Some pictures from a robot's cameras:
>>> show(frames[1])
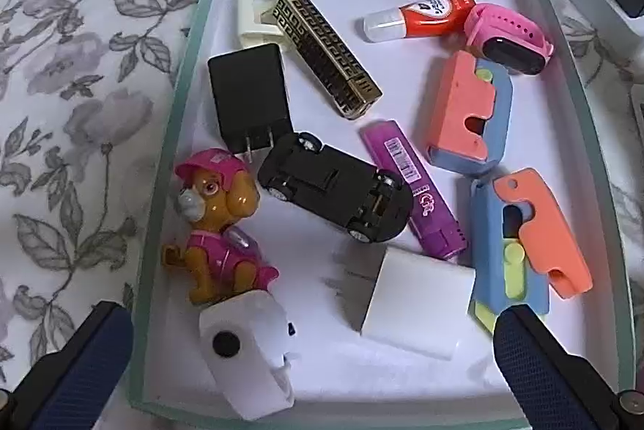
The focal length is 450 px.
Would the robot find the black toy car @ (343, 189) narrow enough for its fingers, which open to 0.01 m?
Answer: no
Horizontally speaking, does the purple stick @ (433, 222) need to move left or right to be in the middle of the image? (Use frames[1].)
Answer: left
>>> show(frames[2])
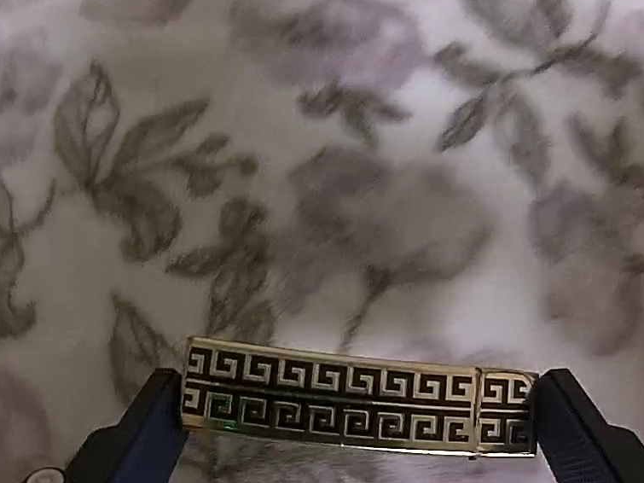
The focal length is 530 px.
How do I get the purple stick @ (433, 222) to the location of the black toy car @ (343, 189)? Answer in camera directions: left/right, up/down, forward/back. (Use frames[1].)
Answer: 0.044 m to the left, 0.016 m up, 0.002 m back
